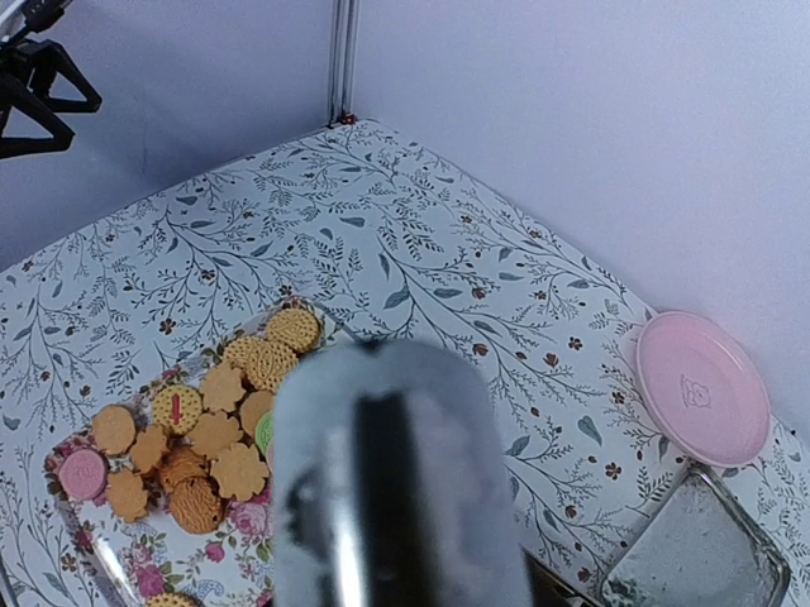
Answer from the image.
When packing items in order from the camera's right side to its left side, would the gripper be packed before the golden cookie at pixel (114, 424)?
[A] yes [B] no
A
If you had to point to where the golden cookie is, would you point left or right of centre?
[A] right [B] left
B
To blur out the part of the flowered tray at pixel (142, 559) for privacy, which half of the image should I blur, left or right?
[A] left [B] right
A
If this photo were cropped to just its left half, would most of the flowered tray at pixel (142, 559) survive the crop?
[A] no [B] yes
B
